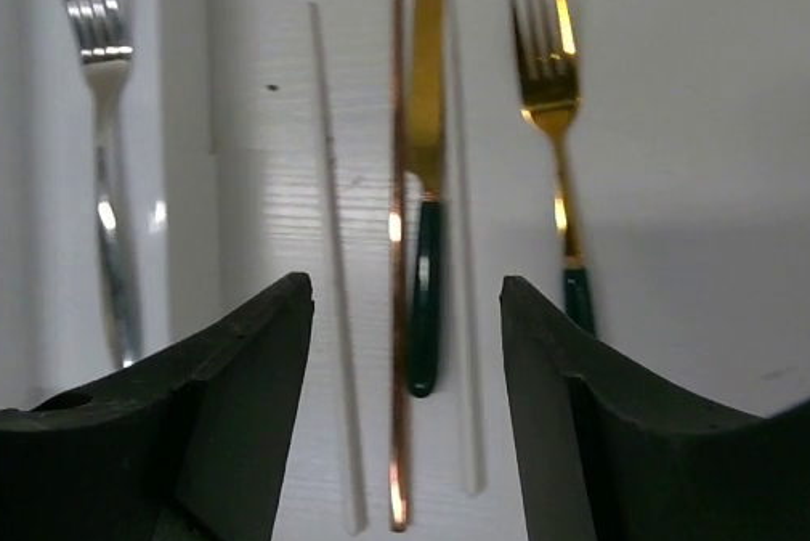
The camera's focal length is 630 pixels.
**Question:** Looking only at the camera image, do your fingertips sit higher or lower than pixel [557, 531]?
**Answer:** higher

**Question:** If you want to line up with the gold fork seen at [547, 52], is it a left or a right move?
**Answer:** right

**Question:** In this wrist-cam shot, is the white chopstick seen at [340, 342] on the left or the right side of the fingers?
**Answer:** left

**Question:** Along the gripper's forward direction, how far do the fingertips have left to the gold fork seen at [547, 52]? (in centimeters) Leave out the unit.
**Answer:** 12.8

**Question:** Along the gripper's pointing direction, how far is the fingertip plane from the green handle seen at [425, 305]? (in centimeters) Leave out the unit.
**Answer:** 5.5

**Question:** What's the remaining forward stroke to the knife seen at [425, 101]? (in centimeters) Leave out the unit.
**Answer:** 12.1

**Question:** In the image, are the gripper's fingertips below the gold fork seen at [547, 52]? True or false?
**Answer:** true

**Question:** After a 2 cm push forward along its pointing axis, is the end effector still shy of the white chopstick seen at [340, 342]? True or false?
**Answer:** true

